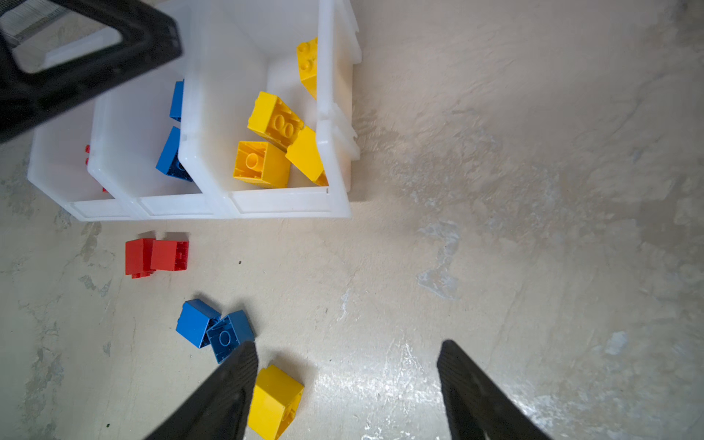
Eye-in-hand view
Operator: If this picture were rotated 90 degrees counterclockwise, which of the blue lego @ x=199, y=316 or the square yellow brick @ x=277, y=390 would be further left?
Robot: the blue lego
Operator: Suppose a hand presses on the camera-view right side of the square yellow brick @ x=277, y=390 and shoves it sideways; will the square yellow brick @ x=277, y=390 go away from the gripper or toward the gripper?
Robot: away from the gripper
